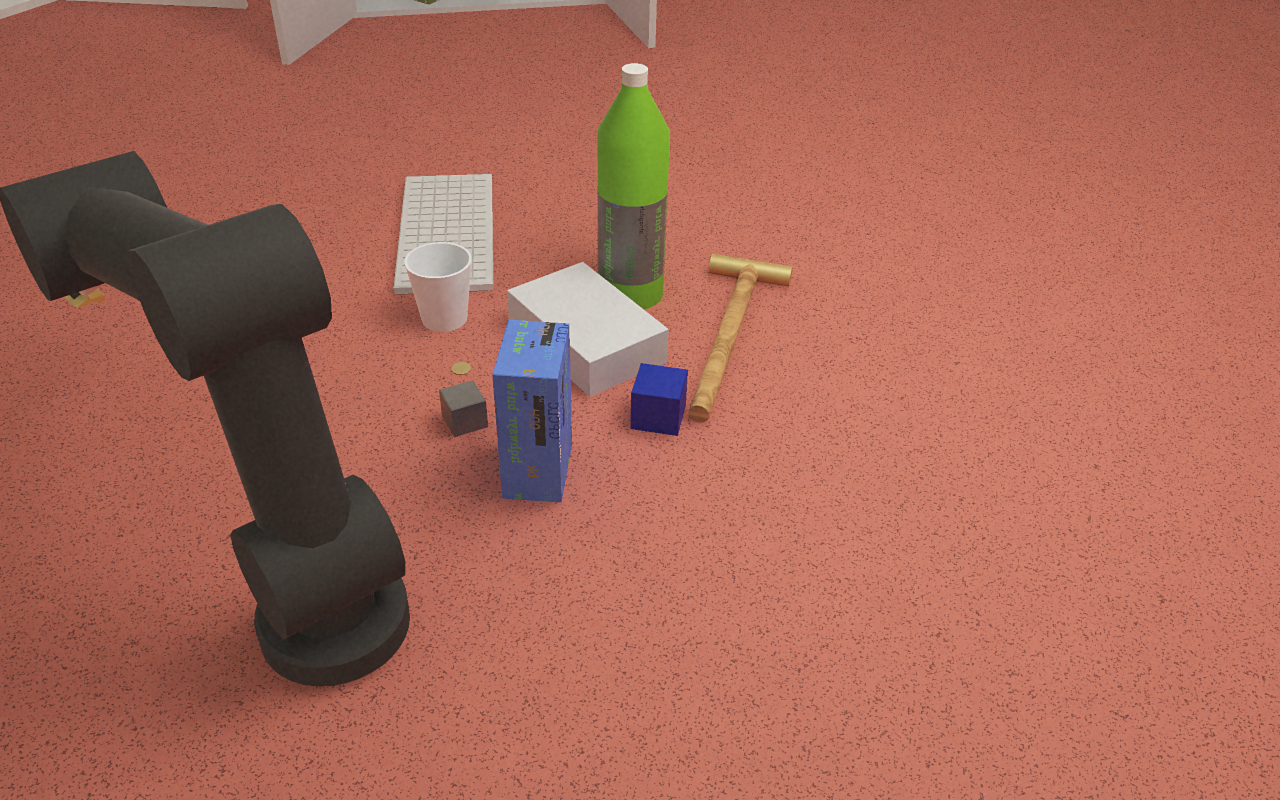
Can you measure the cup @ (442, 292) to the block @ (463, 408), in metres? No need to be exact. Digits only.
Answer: 0.2
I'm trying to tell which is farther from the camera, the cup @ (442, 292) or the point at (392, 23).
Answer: point at (392, 23)
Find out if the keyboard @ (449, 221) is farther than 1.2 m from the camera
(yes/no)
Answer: yes
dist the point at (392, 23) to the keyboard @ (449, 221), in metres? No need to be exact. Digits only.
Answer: 0.8
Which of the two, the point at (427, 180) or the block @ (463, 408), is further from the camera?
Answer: point at (427, 180)
